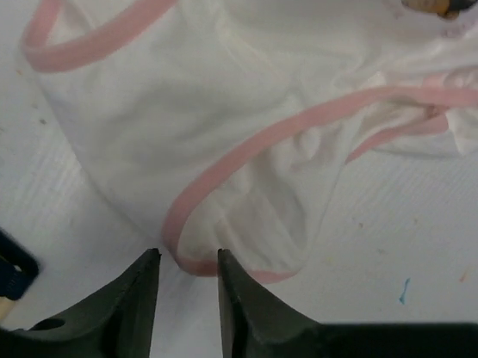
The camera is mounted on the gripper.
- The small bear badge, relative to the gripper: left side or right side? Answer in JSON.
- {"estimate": "right"}
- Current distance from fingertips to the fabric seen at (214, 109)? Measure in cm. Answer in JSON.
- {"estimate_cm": 6}
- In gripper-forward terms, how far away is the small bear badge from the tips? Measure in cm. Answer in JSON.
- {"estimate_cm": 8}
